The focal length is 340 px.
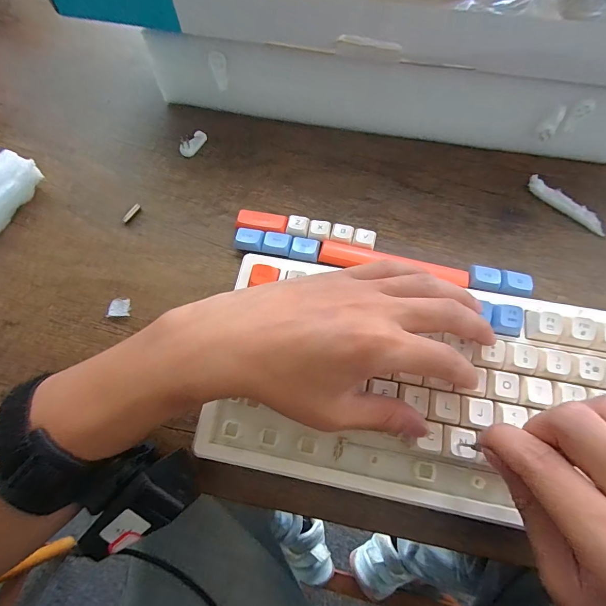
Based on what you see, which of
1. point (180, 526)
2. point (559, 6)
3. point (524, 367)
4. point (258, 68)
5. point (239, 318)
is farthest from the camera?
point (180, 526)

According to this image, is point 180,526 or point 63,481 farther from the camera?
point 180,526

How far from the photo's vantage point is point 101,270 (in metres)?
0.272

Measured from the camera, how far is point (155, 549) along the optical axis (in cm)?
34.7

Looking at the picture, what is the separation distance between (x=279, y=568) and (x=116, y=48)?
588 millimetres

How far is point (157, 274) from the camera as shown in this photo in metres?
0.270

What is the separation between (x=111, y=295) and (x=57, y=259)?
6.0 centimetres

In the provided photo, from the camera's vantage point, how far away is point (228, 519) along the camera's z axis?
0.391 metres

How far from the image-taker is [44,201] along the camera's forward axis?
29.7 centimetres

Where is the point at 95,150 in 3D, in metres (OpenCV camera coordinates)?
(-0.198, -0.146, 0.325)

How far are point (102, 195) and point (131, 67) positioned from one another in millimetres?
158

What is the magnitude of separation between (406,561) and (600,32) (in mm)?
767

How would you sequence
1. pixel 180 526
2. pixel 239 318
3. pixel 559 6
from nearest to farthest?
1. pixel 239 318
2. pixel 559 6
3. pixel 180 526

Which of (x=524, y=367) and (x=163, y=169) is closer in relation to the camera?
(x=524, y=367)

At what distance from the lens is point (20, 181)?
28.9 centimetres

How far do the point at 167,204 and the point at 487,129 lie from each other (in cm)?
29.1

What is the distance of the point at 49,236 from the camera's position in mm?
288

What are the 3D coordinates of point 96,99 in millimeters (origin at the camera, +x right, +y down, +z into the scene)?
(-214, -211, 353)

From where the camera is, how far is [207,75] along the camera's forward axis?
0.301 meters

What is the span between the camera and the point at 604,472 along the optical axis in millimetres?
127

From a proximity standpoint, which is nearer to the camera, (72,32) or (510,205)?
(510,205)

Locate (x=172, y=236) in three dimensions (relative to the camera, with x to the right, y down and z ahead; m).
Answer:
(-0.109, -0.055, 0.284)

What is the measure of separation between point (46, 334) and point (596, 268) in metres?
0.427
